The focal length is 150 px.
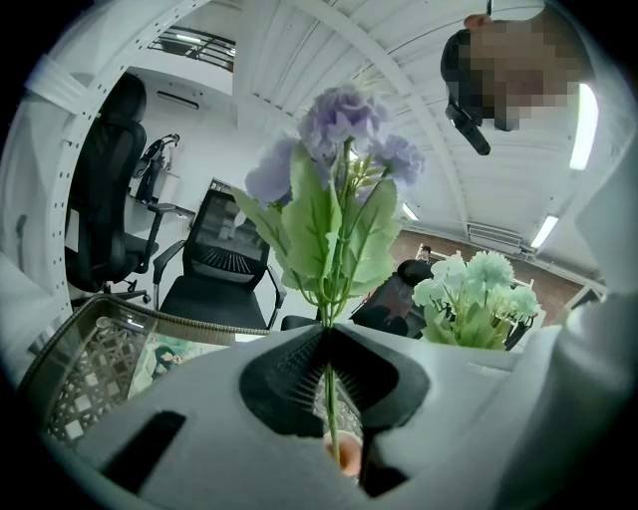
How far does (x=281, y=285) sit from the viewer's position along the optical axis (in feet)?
2.442

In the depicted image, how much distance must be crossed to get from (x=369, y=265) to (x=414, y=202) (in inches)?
174.65

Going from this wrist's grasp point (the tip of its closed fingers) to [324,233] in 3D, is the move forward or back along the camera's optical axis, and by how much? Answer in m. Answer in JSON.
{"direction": "back", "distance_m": 0.019}

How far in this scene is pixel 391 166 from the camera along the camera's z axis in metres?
0.093

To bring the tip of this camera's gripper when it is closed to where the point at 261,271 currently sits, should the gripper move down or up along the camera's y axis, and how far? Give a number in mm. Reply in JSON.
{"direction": "down", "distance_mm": 63}

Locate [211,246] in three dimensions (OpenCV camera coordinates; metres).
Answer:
(-0.636, -0.037, 0.745)

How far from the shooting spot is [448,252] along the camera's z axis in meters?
3.574

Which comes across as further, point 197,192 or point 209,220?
point 197,192

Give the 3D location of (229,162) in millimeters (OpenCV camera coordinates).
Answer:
(-2161, -2088, 2850)

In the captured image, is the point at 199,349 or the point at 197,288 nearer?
the point at 199,349

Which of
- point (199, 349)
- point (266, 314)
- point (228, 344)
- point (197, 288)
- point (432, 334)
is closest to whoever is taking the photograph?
point (432, 334)

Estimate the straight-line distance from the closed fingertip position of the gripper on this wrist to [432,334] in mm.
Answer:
134

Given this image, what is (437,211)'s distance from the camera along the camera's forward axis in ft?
10.873

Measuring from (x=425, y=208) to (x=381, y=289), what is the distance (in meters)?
3.731

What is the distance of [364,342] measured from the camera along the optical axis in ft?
0.257

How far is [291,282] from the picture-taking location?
0.099 meters

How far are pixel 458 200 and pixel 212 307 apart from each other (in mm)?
4006

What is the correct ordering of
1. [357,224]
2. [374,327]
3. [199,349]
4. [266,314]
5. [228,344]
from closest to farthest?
[357,224]
[199,349]
[228,344]
[374,327]
[266,314]

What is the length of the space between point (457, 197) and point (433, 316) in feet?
11.442

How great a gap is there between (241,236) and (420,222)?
203.45 inches

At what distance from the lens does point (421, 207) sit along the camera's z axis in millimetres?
3616

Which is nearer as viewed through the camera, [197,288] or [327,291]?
[327,291]

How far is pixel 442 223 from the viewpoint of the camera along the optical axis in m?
3.621

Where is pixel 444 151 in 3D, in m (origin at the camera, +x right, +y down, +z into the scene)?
(1.731, -1.457, 1.572)

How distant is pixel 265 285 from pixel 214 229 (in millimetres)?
1664

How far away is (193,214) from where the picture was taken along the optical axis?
107.97 inches

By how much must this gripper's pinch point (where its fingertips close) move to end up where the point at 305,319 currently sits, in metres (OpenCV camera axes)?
(-0.114, 0.342, 0.741)
